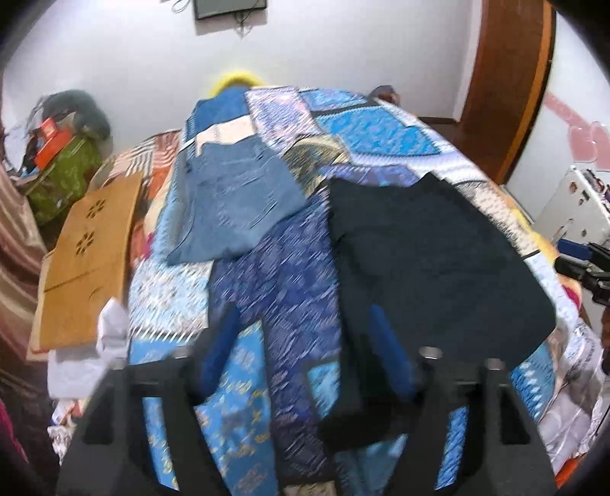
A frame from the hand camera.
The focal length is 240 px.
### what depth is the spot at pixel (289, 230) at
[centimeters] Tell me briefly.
29.2 cm from the camera.

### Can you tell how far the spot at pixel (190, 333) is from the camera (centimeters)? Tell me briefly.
Around 25.1 cm.

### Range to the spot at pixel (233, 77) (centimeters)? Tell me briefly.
The depth is 111.2 cm.

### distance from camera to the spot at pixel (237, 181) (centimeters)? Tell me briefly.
Somewhere near 44.5 cm.

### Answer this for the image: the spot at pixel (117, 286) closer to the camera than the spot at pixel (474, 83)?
Yes.

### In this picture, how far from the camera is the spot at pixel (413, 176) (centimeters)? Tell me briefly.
Maybe 40.4 cm.

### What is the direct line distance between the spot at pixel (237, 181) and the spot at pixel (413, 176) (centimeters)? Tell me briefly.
About 34.8 cm apart.

